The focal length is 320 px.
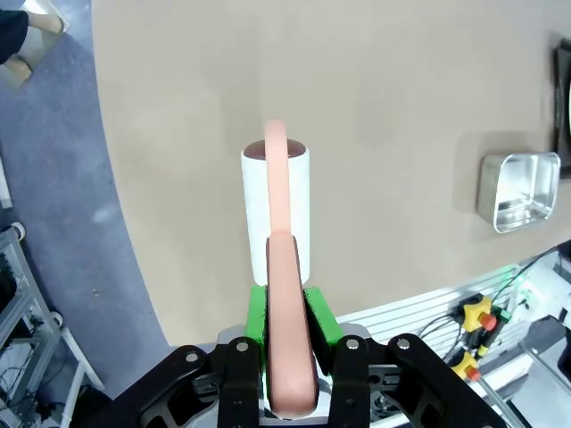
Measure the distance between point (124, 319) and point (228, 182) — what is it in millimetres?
1311

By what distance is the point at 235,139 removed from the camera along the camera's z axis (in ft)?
1.21

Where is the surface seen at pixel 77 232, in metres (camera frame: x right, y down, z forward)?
(-0.878, 0.057, 1.179)

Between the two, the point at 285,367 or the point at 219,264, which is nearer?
the point at 285,367

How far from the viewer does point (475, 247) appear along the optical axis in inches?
20.14

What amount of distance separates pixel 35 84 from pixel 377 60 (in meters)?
1.29

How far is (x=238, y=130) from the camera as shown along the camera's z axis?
0.37 metres

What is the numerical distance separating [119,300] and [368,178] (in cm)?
132.9

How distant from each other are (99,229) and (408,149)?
122.9cm

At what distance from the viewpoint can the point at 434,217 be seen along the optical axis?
0.47 meters

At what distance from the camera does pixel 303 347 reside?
4.44 inches

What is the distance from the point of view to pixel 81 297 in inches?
50.50

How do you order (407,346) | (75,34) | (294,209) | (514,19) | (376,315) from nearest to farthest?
1. (407,346)
2. (294,209)
3. (514,19)
4. (376,315)
5. (75,34)

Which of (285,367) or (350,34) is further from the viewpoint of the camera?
(350,34)

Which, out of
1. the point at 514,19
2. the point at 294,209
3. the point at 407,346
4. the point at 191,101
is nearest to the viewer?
the point at 407,346

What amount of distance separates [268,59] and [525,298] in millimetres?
981

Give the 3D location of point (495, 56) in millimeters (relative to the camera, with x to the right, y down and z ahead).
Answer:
(338, -260, 394)

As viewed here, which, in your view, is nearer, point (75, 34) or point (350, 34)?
point (350, 34)

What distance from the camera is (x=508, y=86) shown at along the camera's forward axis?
417 millimetres

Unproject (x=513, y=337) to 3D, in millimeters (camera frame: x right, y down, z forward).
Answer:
(837, 434, 919)

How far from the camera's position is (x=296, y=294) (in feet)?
0.45

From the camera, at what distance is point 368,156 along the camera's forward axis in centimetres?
41.2

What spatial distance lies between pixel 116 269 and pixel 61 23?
1.05 metres
